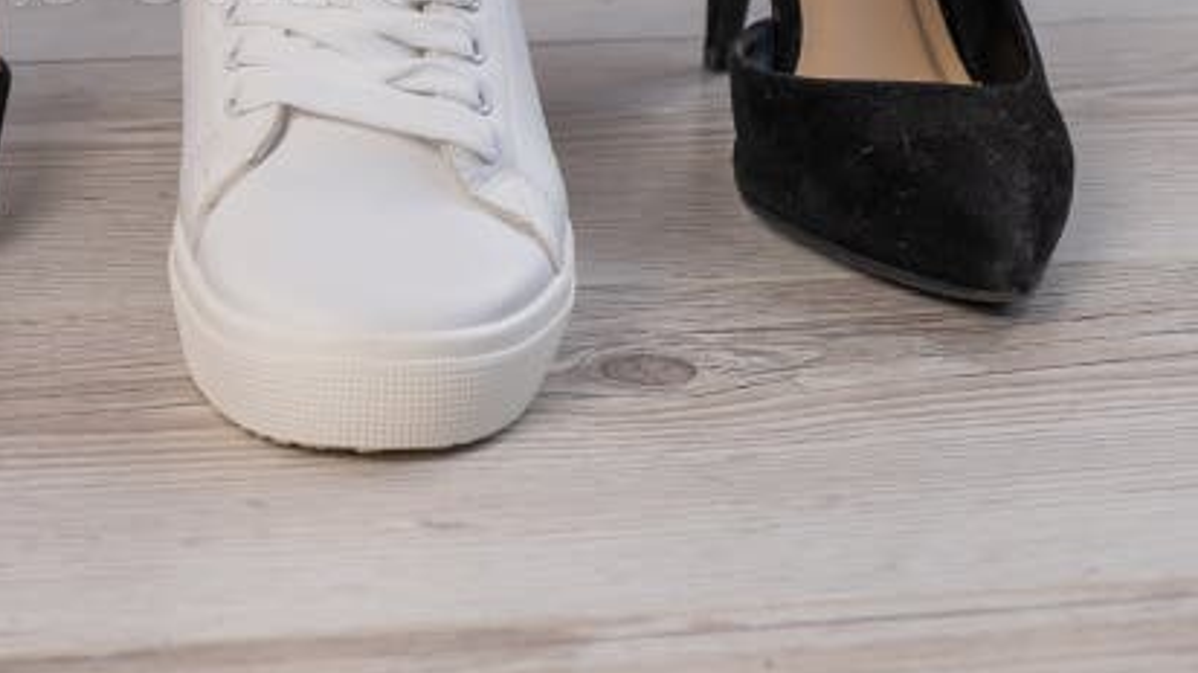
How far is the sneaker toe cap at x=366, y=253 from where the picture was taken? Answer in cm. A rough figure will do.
Its depth is about 110 cm.
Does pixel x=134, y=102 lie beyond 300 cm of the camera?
No.
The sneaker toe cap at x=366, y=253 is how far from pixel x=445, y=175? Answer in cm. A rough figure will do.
Around 4 cm.
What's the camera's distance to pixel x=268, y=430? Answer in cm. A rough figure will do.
Estimated at 110 cm.
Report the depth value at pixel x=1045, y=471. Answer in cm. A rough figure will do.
110 cm, roughly.
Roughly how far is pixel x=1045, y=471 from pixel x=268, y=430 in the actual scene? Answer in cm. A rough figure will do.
About 20 cm, straight-line.
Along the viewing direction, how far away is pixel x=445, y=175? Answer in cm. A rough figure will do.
Looks like 113 cm.
